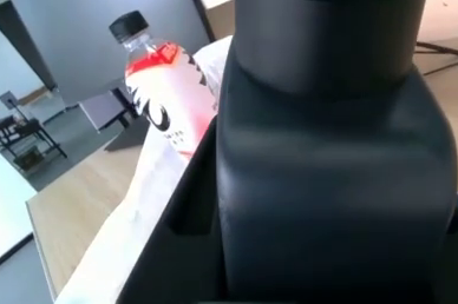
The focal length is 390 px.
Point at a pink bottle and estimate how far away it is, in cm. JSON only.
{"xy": [174, 99], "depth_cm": 32.9}
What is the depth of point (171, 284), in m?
0.068
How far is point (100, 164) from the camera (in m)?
0.797
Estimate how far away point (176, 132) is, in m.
0.346
